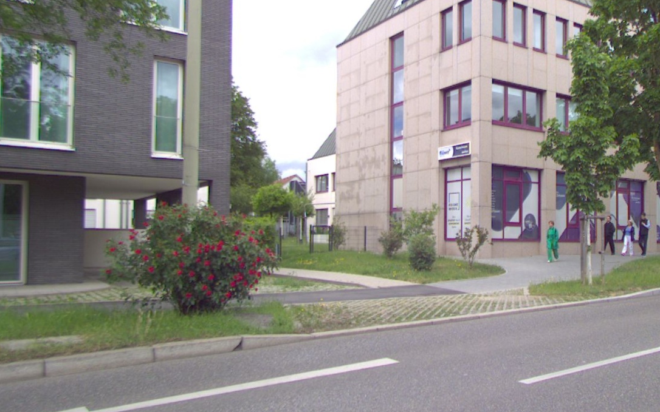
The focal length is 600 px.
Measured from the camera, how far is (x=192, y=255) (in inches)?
330

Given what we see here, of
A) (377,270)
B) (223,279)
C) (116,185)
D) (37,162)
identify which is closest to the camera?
(223,279)

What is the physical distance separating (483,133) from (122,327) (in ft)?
59.0

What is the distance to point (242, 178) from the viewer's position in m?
59.2

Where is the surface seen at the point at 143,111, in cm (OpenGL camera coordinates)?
(-496, 247, -1733)

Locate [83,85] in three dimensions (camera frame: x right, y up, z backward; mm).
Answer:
(-6255, 2974, -16725)

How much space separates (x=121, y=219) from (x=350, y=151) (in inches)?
683

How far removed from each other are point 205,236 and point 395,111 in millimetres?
22365

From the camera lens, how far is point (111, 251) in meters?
8.30

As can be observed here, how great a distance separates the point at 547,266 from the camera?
1942cm

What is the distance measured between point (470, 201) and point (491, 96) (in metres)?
5.86

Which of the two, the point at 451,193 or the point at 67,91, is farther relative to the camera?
the point at 451,193

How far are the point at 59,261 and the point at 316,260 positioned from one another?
30.4ft

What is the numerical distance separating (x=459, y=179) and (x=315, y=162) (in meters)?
37.7

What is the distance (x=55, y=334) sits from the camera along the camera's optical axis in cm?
773

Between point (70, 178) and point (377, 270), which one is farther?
point (377, 270)

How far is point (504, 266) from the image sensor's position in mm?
19028

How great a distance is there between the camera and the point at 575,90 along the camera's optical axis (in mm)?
14250

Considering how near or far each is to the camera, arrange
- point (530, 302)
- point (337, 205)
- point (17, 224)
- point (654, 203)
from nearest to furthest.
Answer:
point (530, 302)
point (17, 224)
point (654, 203)
point (337, 205)

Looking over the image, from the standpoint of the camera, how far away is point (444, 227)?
25.2 meters

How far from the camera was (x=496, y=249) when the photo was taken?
23564mm

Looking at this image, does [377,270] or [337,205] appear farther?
[337,205]

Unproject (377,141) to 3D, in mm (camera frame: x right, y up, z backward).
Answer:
(2366, 3104, -29873)
